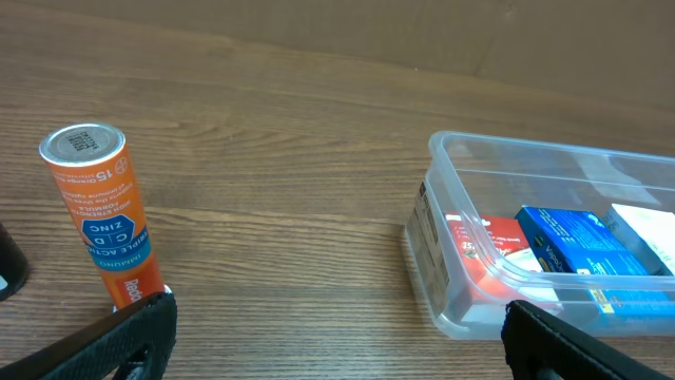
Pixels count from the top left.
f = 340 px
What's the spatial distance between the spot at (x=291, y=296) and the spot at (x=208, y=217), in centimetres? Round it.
10cm.
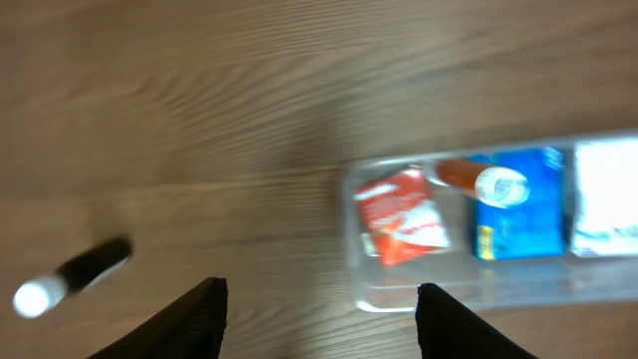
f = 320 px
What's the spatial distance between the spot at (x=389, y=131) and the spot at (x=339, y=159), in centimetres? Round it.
6cm.
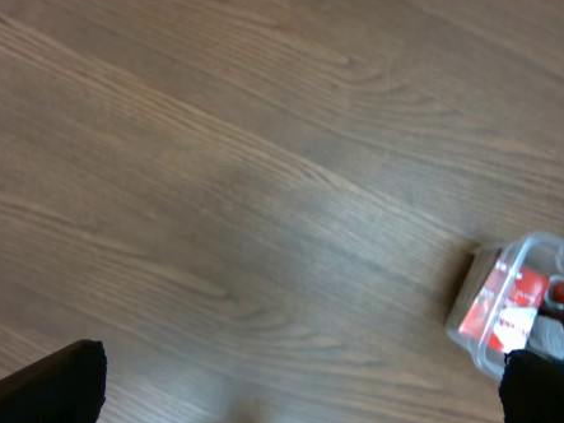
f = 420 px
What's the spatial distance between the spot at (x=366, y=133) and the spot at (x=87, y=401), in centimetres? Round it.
40cm.
